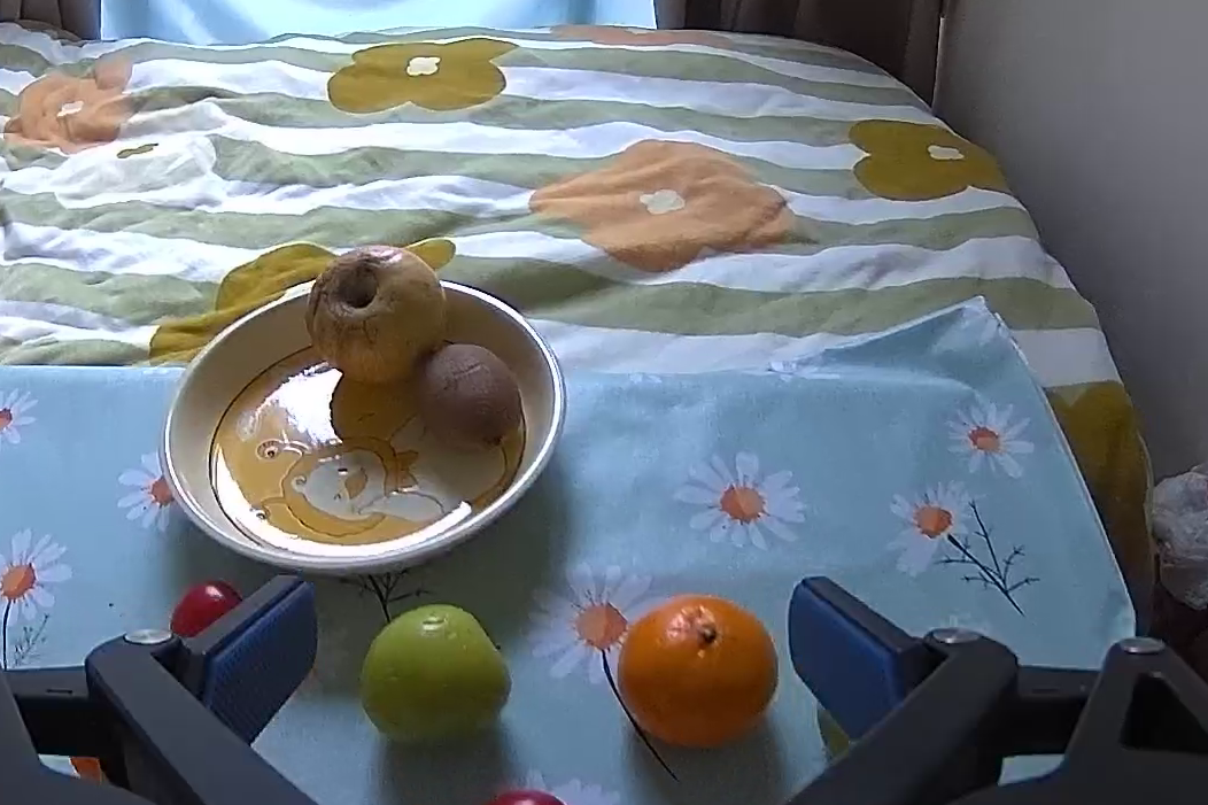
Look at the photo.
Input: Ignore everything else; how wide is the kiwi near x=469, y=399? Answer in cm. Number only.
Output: 5
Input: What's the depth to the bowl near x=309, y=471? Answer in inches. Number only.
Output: 16
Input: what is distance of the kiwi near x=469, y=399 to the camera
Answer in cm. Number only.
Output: 40
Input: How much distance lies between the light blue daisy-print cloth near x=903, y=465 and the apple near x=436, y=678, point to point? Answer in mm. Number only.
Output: 263
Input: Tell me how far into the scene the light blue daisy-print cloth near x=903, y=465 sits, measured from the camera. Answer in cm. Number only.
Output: 41
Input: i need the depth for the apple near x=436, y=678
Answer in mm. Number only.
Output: 286
